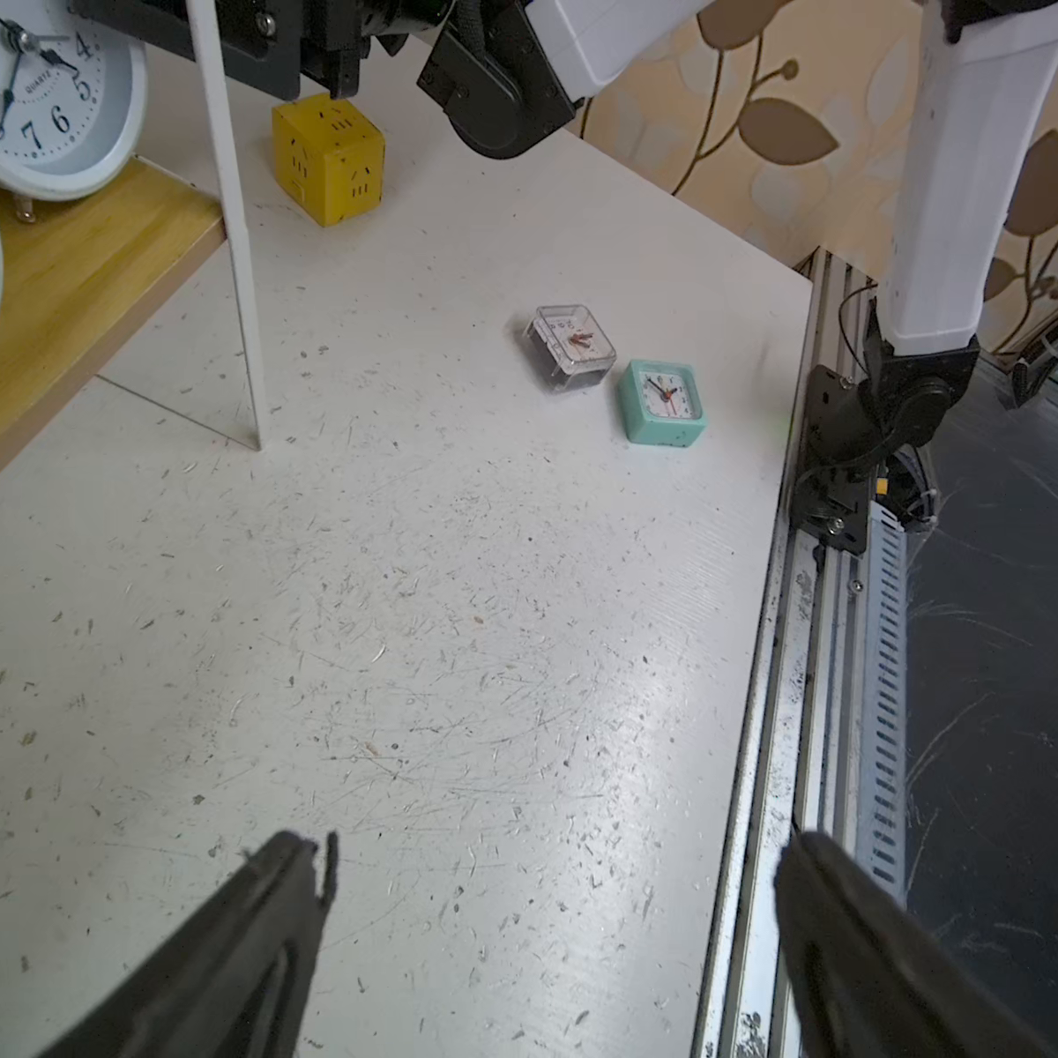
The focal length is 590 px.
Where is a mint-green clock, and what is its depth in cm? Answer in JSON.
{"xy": [663, 413], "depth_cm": 46.4}
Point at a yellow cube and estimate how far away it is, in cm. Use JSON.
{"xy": [328, 145], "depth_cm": 42.8}
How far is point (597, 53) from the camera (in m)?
0.304
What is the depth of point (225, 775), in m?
0.292
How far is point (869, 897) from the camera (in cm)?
7.6
